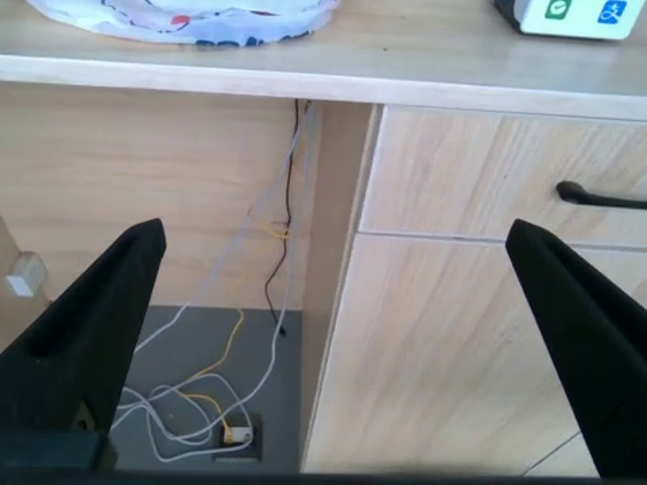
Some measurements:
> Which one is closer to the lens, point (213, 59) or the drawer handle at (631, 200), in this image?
point (213, 59)
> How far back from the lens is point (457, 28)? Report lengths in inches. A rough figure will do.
16 inches
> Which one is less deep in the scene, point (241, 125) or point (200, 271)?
point (241, 125)
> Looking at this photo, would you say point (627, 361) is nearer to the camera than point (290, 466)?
yes
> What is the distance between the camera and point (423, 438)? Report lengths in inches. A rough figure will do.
31 inches
